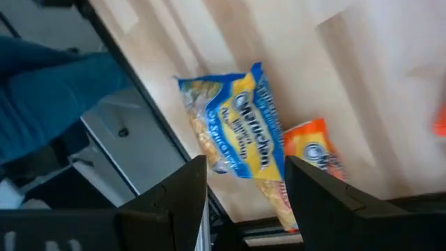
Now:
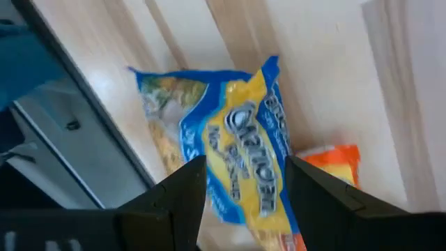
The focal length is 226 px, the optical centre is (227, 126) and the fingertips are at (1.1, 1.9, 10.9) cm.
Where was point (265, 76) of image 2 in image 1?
[253, 74]
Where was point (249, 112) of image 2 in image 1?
[244, 97]
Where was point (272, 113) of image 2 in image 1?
[263, 98]
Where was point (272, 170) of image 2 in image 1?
[265, 136]
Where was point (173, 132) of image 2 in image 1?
[202, 115]
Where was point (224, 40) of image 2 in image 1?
[232, 55]
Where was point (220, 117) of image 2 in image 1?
[228, 102]
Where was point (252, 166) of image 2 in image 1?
[252, 134]
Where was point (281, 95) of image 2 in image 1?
[273, 87]
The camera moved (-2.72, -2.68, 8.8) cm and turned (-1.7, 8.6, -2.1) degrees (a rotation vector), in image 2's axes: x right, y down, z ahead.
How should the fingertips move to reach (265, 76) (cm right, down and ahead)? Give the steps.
Match in image 1: (253, 74)
Lens distortion: small
Without the rotation = (253, 74) rotated by (1.7, -8.6, 2.1) degrees = (221, 68)
Parallax in x = 221 - 265 = -44 px
Pixels from centre = 221 - 227 = -6 px
Depth = (focal length * move right - pixels from centre * move ahead) / parallax = (226 * (-2.72) - (-6) * 8.8) / (-44) = (-614.72 - (-52.8)) / (-44) = -561.92 / (-44) = 12.8 cm
Right of the camera = (x - centre x) * depth / focal length = (265 - 227) * 12.8 / 226 = 2.2 cm
Down from the camera = (y - centre y) * depth / focal length = (76 - 126) * 12.8 / 226 = -2.8 cm
From the fingertips = (right, down, depth) - fingertips = (2.2, -2.8, 12.8) - (1.1, 1.9, 10.9) = (1.1, -4.7, 1.9) cm
Between the fingers? no
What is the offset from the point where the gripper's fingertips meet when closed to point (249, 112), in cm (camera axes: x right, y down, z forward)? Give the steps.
Match in image 1: (244, 97)
Lens distortion: small
Without the rotation = (244, 97) rotated by (1.7, -8.6, 2.1) degrees = (211, 90)
Parallax in x = 211 - 249 = -38 px
Pixels from centre = 211 - 227 = -16 px
Depth = (focal length * move right - pixels from centre * move ahead) / parallax = (226 * (-2.72) - (-16) * 8.8) / (-38) = (-614.72 - (-140.8)) / (-38) = -473.92 / (-38) = 12.5 cm
Right of the camera = (x - centre x) * depth / focal length = (249 - 227) * 12.5 / 226 = 1.2 cm
Down from the camera = (y - centre y) * depth / focal length = (112 - 126) * 12.5 / 226 = -0.8 cm
From the fingertips = (right, down, depth) - fingertips = (1.2, -0.8, 12.5) - (1.1, 1.9, 10.9) = (0.1, -2.7, 1.6) cm
Between the fingers? no
